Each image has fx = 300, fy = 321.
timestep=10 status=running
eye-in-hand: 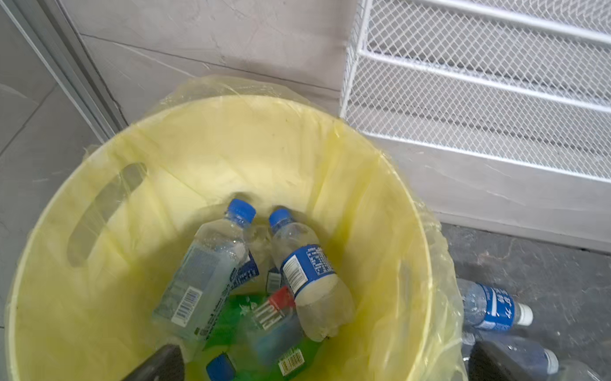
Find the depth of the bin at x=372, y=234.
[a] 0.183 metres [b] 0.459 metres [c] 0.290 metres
c
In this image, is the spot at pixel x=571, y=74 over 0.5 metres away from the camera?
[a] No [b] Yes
a
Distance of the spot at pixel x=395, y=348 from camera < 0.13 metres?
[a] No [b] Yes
a
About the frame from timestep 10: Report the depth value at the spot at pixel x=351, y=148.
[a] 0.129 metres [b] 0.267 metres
b
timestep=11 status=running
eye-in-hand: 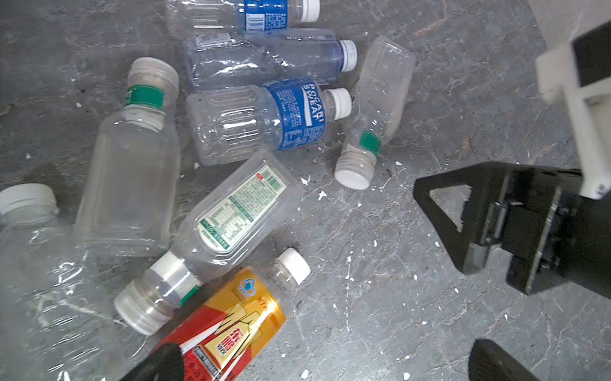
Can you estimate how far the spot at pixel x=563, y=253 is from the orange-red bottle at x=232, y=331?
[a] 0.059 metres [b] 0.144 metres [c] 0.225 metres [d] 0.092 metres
c
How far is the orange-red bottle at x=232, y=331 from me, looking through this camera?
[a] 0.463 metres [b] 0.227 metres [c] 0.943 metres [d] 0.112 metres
b
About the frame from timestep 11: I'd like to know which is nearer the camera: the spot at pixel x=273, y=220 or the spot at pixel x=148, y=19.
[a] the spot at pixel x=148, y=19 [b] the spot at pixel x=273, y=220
b
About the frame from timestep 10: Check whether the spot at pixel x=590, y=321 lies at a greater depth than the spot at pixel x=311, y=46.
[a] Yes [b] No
a
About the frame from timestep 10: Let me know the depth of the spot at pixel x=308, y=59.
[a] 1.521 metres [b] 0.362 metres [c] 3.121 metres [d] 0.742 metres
b
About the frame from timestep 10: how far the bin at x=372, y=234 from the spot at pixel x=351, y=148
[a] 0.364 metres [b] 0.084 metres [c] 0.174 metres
b
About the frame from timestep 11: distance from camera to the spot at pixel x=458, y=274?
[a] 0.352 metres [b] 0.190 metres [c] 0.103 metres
a
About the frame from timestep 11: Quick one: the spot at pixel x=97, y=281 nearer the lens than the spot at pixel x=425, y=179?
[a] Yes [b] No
b
